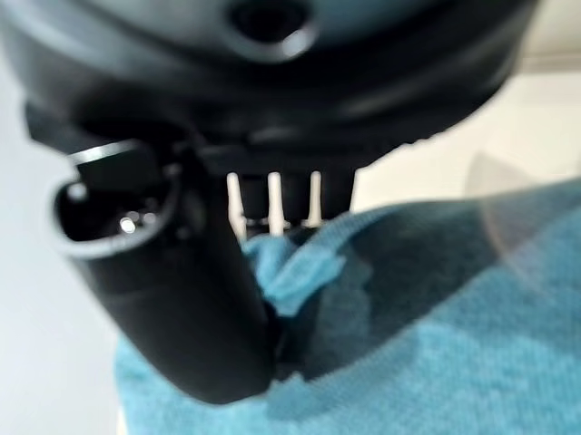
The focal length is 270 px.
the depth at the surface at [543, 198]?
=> About 87 mm
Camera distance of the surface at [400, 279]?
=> About 90 mm
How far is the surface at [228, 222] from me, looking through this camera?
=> About 70 mm
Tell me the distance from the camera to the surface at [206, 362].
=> About 76 mm
